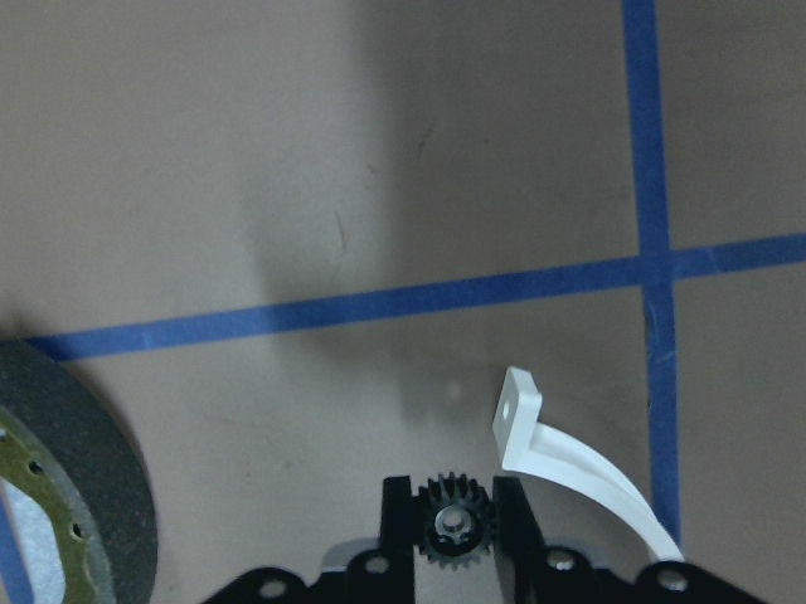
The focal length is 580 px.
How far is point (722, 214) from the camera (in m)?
0.188
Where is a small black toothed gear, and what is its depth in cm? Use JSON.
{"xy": [457, 512], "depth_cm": 14.3}
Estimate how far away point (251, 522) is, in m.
0.212
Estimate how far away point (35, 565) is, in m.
0.201
